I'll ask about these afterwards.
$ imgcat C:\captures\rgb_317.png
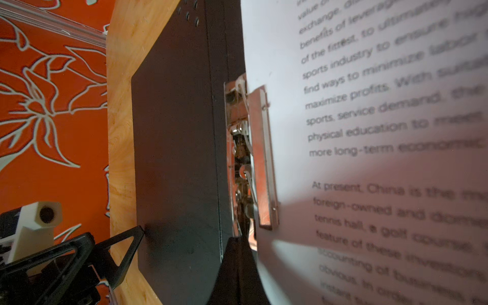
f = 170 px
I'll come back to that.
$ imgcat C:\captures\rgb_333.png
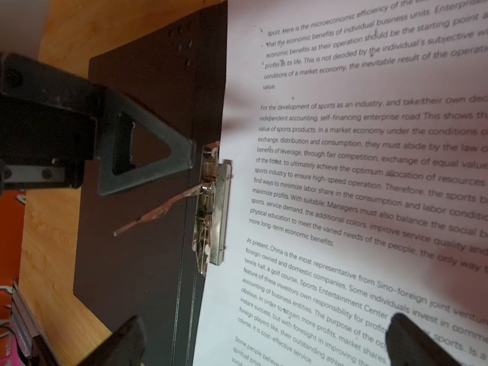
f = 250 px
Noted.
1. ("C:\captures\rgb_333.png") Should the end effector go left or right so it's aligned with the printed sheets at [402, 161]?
right
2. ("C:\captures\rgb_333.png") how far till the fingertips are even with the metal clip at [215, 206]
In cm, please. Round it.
10
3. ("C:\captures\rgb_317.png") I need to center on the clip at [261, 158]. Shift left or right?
right
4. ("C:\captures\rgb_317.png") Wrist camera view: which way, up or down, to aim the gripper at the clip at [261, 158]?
up
